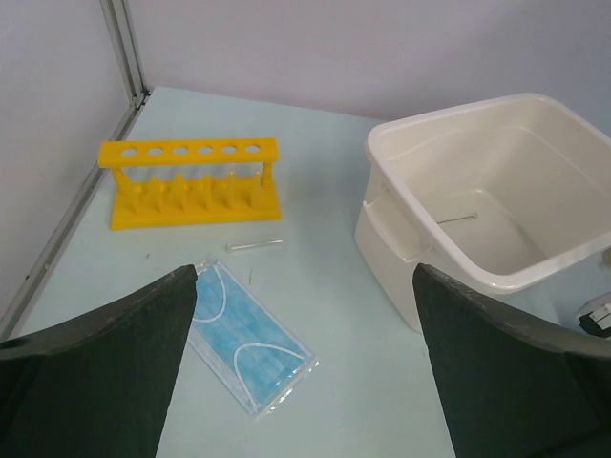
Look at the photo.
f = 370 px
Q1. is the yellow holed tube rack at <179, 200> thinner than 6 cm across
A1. No

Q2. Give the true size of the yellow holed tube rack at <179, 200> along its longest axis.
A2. Approx. 21.7 cm

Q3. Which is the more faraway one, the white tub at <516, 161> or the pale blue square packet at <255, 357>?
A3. The white tub

